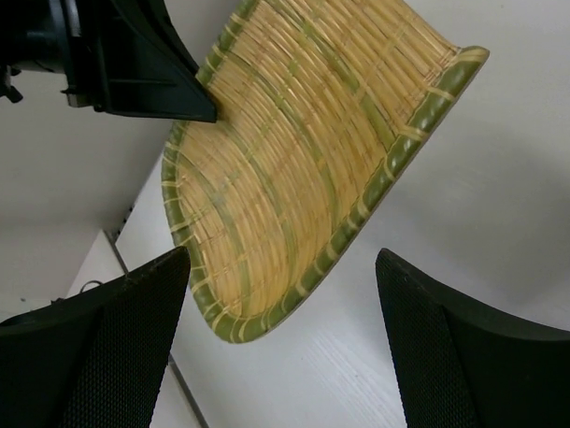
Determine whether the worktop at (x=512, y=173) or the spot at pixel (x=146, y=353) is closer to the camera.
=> spot at pixel (x=146, y=353)
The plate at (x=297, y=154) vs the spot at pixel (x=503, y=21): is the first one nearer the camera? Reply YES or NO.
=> YES
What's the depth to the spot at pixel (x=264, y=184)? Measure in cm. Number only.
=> 23
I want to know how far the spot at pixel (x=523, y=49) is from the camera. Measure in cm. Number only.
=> 33
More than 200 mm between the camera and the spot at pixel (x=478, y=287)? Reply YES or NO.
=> YES
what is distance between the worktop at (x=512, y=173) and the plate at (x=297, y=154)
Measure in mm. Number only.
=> 222
